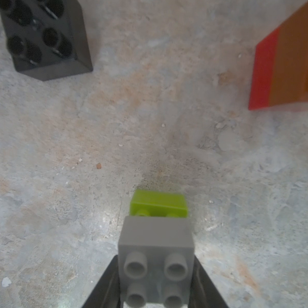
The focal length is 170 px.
Along the gripper's own axes, the grey brick at (156,240) is offset from the fingertips by 0.000m to the right, 0.026m up and 0.009m back.
